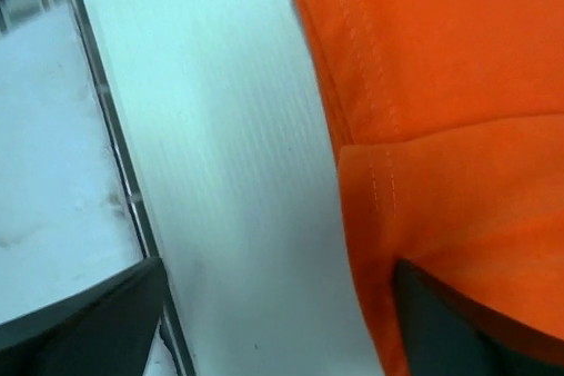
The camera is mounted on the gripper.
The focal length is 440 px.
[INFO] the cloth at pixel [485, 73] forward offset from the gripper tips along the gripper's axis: 53 mm
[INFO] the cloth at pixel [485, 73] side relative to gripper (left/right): right
